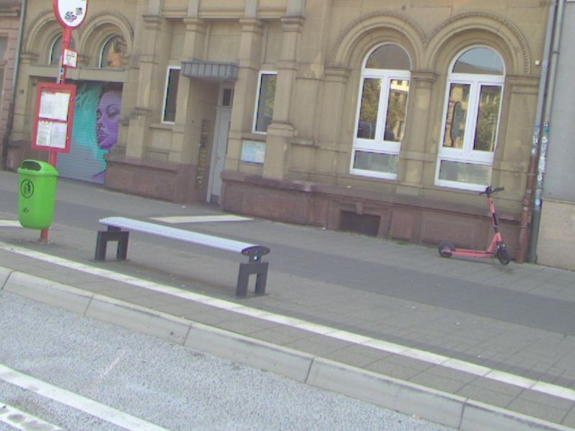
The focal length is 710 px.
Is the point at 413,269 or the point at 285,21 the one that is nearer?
the point at 413,269

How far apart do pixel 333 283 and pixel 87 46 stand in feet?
38.9

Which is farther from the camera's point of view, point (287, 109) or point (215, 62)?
point (215, 62)

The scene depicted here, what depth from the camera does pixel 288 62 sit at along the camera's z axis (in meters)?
14.1

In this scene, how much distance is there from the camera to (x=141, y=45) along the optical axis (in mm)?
16320

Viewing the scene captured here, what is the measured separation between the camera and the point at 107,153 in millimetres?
18356

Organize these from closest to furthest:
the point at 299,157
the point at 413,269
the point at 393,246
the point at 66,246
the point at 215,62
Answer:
the point at 66,246
the point at 413,269
the point at 393,246
the point at 299,157
the point at 215,62

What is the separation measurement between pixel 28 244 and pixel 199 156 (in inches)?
333

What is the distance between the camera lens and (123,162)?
1637 cm

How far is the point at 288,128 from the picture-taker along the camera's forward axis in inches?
557

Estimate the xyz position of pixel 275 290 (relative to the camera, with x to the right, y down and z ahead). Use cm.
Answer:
(-12, 71, 711)

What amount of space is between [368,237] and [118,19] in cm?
823

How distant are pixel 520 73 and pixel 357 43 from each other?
3296mm

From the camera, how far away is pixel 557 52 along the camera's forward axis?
1200cm

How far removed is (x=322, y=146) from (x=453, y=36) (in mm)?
3219

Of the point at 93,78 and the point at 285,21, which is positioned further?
the point at 93,78

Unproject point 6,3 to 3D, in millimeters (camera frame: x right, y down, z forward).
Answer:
(-7711, -5582, 19041)

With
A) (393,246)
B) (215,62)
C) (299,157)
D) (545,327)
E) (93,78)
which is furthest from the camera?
(93,78)

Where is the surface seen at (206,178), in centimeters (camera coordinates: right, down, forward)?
(-189, -84, 1650)

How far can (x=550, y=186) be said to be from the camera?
39.9ft

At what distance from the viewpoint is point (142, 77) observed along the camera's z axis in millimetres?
16056

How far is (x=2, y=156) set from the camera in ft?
62.4

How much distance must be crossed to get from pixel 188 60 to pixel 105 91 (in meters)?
3.79
